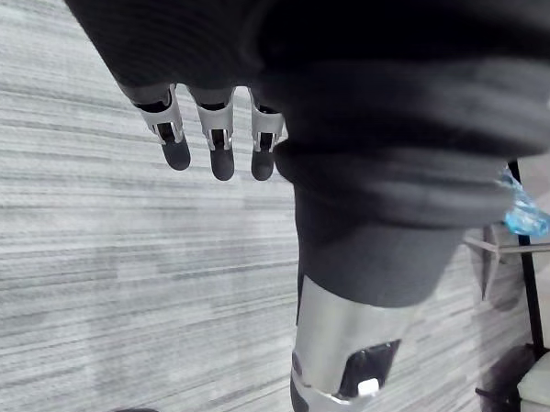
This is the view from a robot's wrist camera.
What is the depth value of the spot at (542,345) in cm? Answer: approximately 153.0 cm
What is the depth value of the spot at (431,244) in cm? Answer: approximately 6.6 cm
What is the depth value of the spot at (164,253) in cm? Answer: approximately 56.4 cm
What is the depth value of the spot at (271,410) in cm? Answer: approximately 64.3 cm
